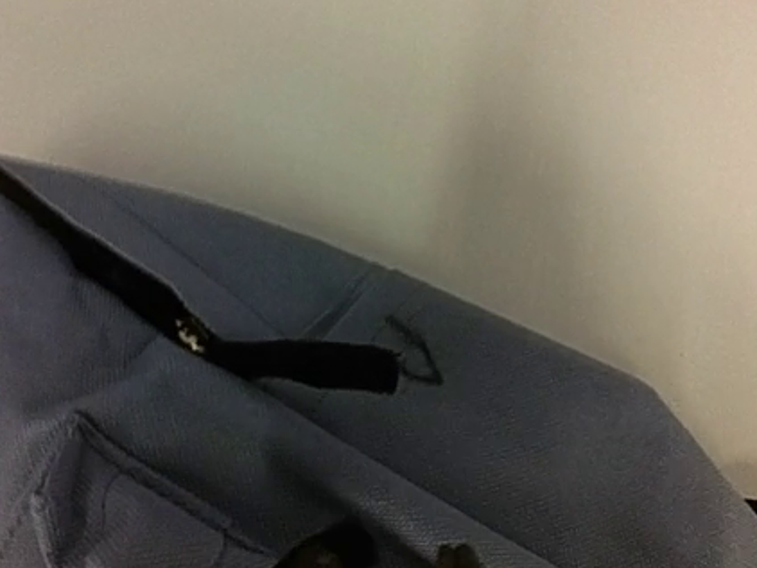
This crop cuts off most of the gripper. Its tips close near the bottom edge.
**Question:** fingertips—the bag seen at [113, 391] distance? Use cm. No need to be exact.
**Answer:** 8 cm

